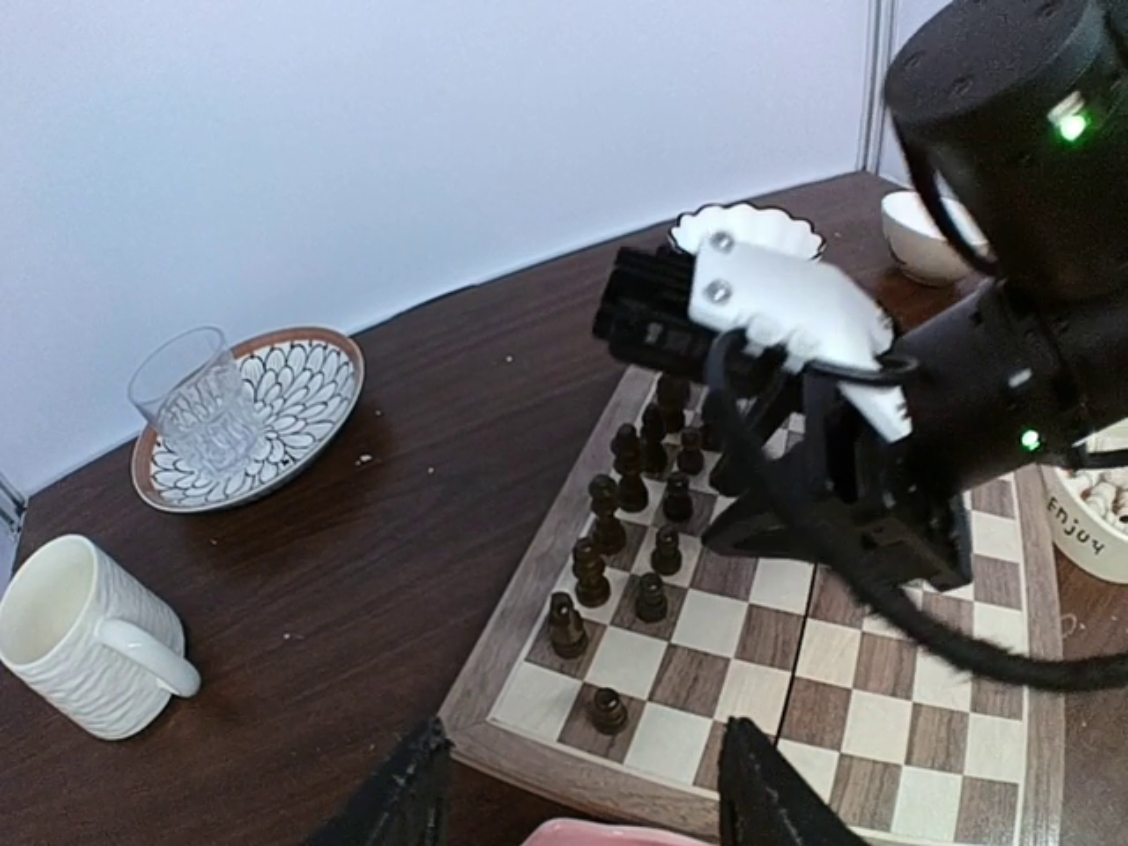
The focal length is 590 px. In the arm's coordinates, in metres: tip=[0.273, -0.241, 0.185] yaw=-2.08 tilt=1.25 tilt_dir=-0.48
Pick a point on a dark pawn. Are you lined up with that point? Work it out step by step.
Dark pawn: at (566, 624)
Where the gripper would land if lowered vertically: below the image
Gap right in the image ≈ -0.020 m
Gap up in the image ≈ 0.091 m
Image right, in the arm's axes = (cos(yaw), sin(yaw)) = (cos(-2.08), sin(-2.08)) = (-0.487, -0.873)
Image up, in the arm's axes = (-sin(yaw), cos(yaw)) = (0.873, -0.487)
Move = gap right × image right + gap up × image up = -0.020 × (-0.487, -0.873) + 0.091 × (0.873, -0.487) = (0.089, -0.027) m
Target = tip + move = (0.273, -0.241) + (0.089, -0.027) = (0.362, -0.268) m
Length of the move = √(0.089² + (-0.027)²) = 0.093 m
Lined up (within 0.02 m)? 0.093 ≥ 0.02, so no
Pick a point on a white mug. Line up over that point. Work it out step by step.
White mug: at (92, 642)
Where the gripper would land if lowered vertically: below the image
Gap right in the image ≈ -0.266 m
Gap up in the image ≈ 0.059 m
Image right, in the arm's axes = (cos(yaw), sin(yaw)) = (cos(-2.08), sin(-2.08)) = (-0.487, -0.873)
Image up, in the arm's axes = (-sin(yaw), cos(yaw)) = (0.873, -0.487)
Move = gap right × image right + gap up × image up = -0.266 × (-0.487, -0.873) + 0.059 × (0.873, -0.487) = (0.181, 0.203) m
Target = tip + move = (0.273, -0.241) + (0.181, 0.203) = (0.454, -0.038) m
Length of the move = √(0.181² + 0.203²) = 0.272 m
Lined up already (within 0.02 m)? 0.272 ≥ 0.02, so no
